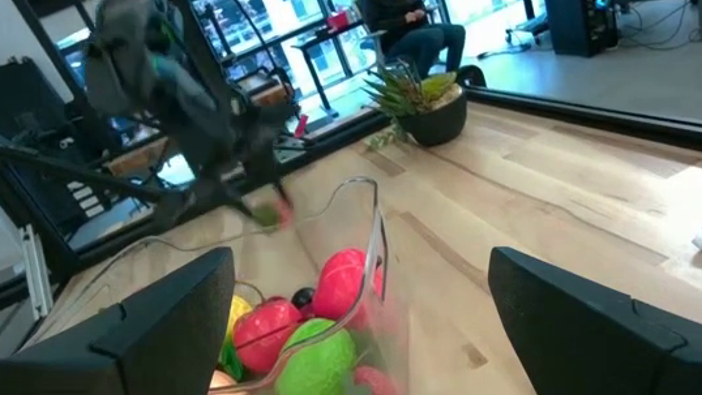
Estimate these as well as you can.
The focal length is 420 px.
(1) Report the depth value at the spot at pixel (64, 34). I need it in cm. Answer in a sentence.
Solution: The estimated depth of the spot at pixel (64, 34) from the camera is 360 cm.
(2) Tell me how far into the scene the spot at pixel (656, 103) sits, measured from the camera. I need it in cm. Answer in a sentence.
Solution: The range from the camera to the spot at pixel (656, 103) is 223 cm.
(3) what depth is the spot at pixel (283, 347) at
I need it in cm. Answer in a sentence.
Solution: Relative to the camera, the spot at pixel (283, 347) sits at a depth of 30 cm.
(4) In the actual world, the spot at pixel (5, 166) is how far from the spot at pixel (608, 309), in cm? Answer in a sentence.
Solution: The vector from the spot at pixel (5, 166) to the spot at pixel (608, 309) has a length of 77 cm.
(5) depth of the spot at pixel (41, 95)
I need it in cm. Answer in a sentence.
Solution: The range from the camera to the spot at pixel (41, 95) is 352 cm.
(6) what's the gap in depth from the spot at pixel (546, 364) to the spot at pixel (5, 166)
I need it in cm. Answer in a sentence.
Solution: In this image, the spot at pixel (5, 166) is behind the spot at pixel (546, 364) by roughly 51 cm.
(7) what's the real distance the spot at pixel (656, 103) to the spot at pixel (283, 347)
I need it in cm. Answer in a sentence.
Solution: The 3D distance between the spot at pixel (656, 103) and the spot at pixel (283, 347) comes to 259 cm.
